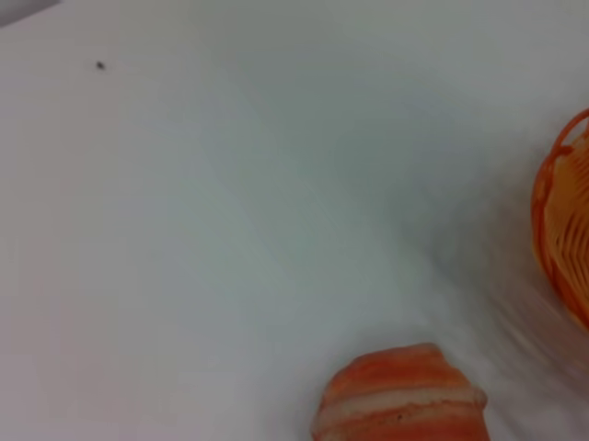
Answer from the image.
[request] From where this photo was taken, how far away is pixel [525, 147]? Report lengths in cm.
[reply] 29.2 centimeters
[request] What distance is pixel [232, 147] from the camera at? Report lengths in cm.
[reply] 28.1 centimeters
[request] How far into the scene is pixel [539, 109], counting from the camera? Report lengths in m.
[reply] 0.305 meters
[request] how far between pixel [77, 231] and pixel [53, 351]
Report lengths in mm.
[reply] 55 millimeters
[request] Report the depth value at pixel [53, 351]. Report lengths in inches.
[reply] 8.9 inches
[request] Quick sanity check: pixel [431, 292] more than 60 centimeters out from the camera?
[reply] no
